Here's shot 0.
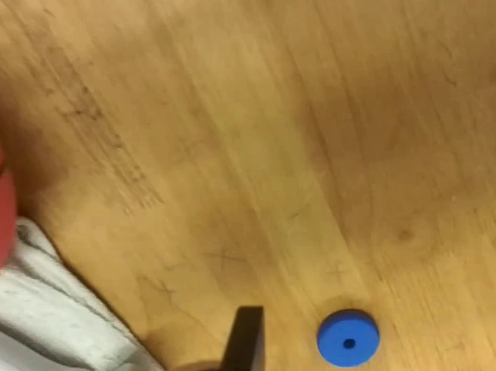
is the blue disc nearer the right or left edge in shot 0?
right
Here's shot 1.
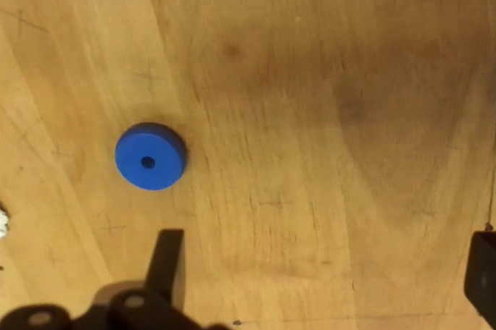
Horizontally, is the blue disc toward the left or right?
left
